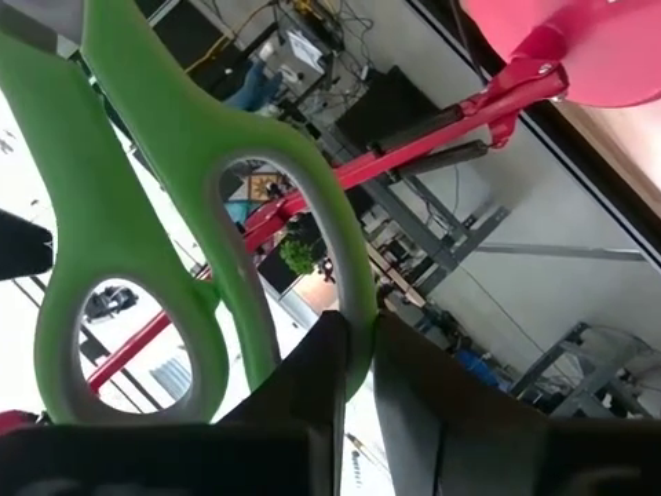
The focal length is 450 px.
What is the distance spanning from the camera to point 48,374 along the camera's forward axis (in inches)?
3.31

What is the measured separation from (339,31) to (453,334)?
339.3 cm

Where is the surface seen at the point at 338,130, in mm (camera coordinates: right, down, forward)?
(45, -738, 2807)

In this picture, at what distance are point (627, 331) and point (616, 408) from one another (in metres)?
0.544

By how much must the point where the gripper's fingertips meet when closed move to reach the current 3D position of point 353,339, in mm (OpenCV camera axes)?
(-2, -1, -17)

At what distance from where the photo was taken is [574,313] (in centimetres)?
339.4

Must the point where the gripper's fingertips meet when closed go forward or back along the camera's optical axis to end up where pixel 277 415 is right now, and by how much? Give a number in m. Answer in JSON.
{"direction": "back", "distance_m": 0.050}

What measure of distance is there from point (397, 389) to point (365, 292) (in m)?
0.026

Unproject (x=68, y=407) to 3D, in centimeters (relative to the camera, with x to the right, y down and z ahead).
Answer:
(-5.2, 3.1, 8.5)

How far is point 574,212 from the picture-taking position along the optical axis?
2.346m

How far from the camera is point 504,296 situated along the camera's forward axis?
4.143 meters

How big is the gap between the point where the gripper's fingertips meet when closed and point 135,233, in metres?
0.056

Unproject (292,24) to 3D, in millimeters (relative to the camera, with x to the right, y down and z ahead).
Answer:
(-270, -1582, 3147)

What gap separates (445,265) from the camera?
3046 mm

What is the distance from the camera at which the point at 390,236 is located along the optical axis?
326.2cm

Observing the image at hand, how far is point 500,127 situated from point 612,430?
0.741ft

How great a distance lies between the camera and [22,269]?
11.6 centimetres

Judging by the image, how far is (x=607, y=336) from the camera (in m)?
3.219

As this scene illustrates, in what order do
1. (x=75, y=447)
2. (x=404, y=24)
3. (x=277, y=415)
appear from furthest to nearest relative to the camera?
(x=404, y=24), (x=277, y=415), (x=75, y=447)

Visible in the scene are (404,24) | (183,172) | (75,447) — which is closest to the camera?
(75,447)

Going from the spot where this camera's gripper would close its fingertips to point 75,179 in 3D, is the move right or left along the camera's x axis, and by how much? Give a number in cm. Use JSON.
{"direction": "left", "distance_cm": 5.3}

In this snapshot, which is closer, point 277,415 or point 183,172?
point 277,415

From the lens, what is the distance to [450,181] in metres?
3.273

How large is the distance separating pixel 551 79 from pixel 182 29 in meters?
4.712

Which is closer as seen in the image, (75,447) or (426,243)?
(75,447)

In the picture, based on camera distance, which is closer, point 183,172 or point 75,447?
point 75,447
